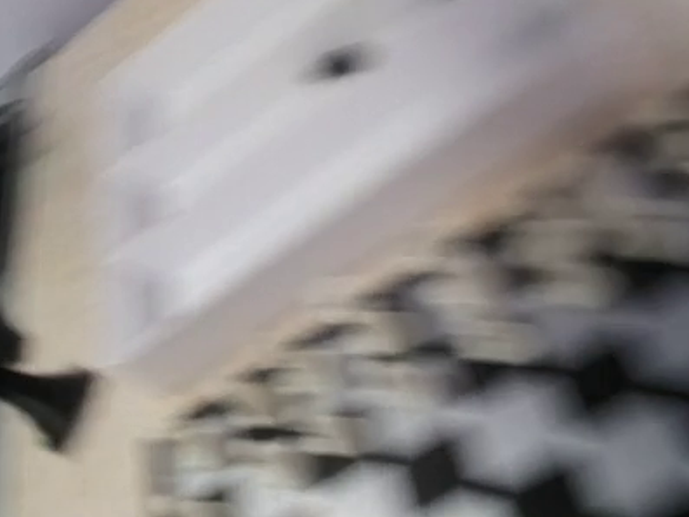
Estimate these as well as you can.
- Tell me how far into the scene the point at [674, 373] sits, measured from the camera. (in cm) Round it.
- Maybe 26 cm.
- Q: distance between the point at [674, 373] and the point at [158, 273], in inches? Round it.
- Somewhere around 11 in.
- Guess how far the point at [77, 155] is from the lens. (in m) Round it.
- That's 0.65 m.
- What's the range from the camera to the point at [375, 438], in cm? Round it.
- Roughly 31 cm from the viewpoint.
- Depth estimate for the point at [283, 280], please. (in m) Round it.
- Around 0.38 m.
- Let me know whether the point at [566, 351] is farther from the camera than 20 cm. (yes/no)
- Yes
